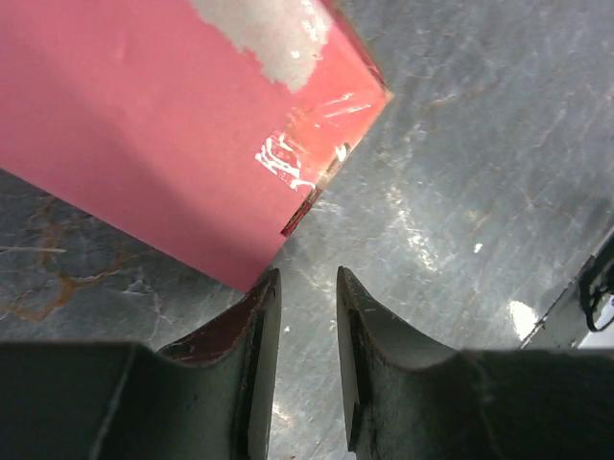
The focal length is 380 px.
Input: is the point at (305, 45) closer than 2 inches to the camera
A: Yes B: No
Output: B
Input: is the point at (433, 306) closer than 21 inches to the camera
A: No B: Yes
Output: B
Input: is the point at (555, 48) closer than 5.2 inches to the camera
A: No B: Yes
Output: A
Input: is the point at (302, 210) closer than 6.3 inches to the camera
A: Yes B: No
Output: A
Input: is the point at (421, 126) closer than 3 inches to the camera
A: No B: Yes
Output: A
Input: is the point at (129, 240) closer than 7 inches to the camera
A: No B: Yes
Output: B
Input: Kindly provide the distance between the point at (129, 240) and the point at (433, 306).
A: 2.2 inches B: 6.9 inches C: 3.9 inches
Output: B
